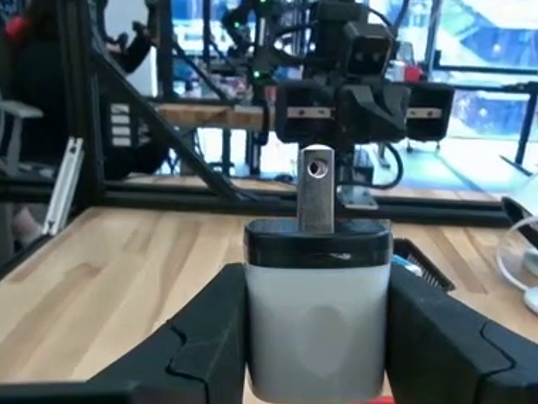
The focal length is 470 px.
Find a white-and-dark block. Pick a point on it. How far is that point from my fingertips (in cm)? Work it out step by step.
Where the fingertips would meet: at (321, 288), depth ≈ 10.9 cm
White-and-dark block: at (313, 306), depth ≈ 9.4 cm
Ahead = object depth − fingertip depth = 9.4 − 10.9 = -1.5 cm
Right of the fingertips ≈ -0.3 cm
Down from the fingertips ≈ 0.1 cm
Distance = √(ahead² + right² + down²) = √((-1.5)² + (-0.3)² + 0.1²) = 1.5 cm
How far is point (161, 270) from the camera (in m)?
0.537
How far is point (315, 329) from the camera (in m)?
0.094
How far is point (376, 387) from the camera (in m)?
0.097
